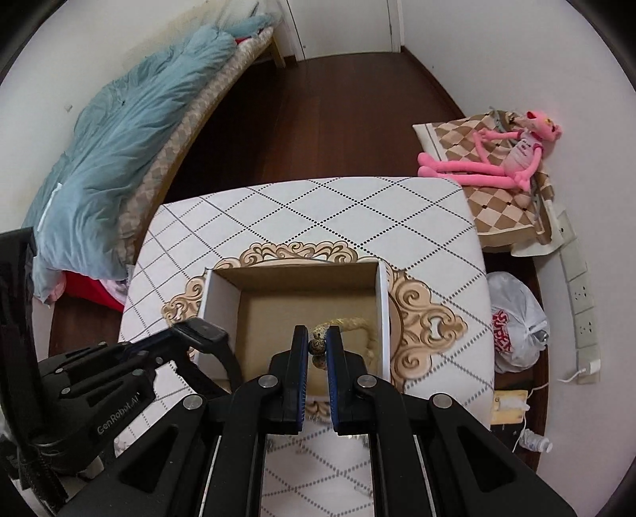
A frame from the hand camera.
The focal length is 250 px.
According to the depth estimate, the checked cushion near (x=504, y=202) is 50.3 centimetres from the camera.
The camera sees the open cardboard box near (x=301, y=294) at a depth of 28.7 centimetres.
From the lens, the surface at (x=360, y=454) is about 20.6 centimetres away.
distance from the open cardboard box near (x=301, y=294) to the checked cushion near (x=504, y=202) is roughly 61.0 centimetres
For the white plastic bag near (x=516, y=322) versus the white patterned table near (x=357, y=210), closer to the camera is the white patterned table.
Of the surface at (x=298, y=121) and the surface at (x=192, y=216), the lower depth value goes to the surface at (x=192, y=216).
